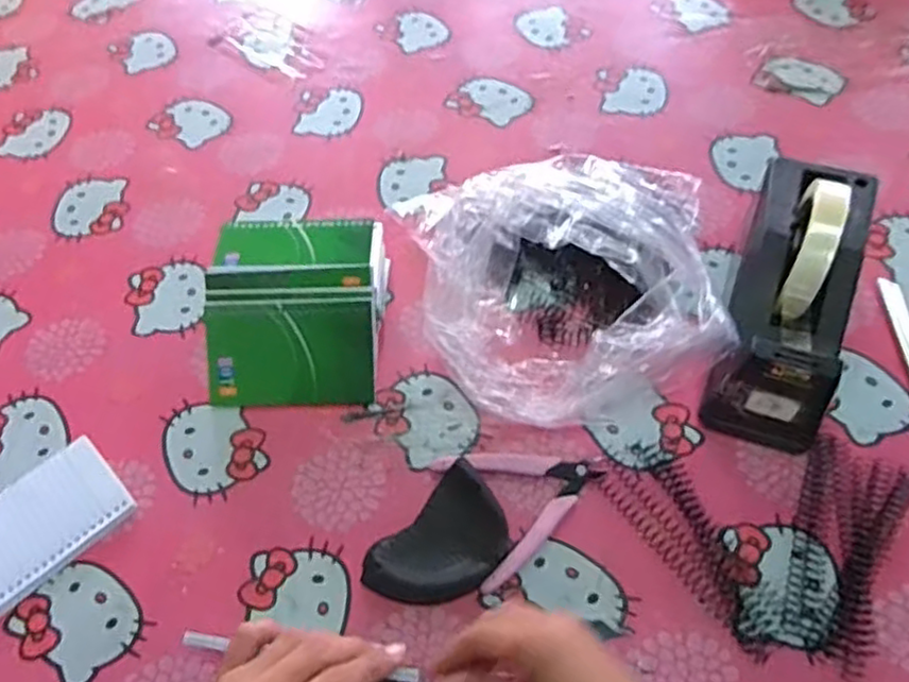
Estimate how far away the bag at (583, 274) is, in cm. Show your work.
Opposite edges: (424, 332), (701, 251)
True span ≈ 21.4 cm
Apparent span = √((701 − 424)² + (332 − 251)²) = 289 px
Focal length ≈ 710 px
Depth = focal length × true span / apparent span = 710 × 21.4 / 289 = 52.6 cm
